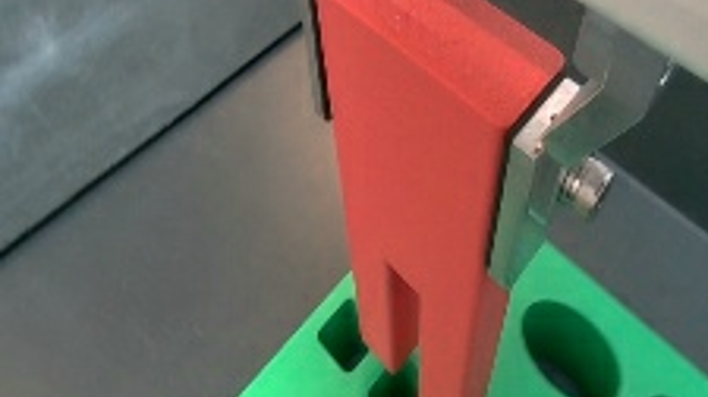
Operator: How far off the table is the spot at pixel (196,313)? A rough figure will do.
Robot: 0 centimeters.
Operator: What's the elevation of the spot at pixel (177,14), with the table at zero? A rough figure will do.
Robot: 4 centimeters.
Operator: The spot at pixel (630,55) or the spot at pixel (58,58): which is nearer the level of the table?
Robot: The spot at pixel (58,58).
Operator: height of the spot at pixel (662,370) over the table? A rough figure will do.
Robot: 5 centimeters.
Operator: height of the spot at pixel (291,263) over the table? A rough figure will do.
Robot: 0 centimeters.
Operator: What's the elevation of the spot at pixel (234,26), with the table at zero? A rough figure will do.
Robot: 2 centimeters.
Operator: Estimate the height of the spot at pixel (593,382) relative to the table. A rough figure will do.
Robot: 2 centimeters.
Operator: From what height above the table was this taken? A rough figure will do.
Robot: 29 centimeters.
